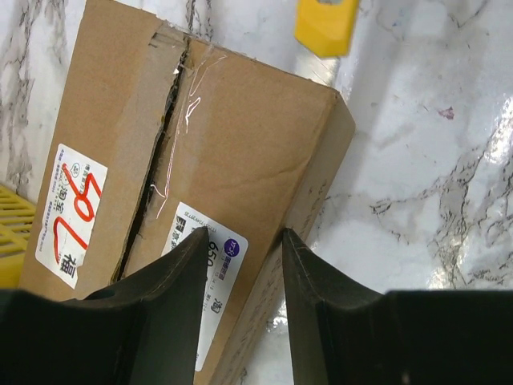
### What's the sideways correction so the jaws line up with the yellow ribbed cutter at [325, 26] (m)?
That's 0.031 meters right.

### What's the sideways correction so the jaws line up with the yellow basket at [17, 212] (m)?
That's 0.215 meters left.

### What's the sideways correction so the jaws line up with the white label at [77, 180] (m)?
That's 0.094 meters left.

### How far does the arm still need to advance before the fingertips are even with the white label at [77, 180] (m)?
About 0.036 meters along the axis.

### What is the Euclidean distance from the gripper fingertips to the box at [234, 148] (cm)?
Approximately 4.1 centimeters.

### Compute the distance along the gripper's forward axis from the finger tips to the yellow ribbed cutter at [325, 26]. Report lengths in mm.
The yellow ribbed cutter at [325, 26]: 42 millimeters.

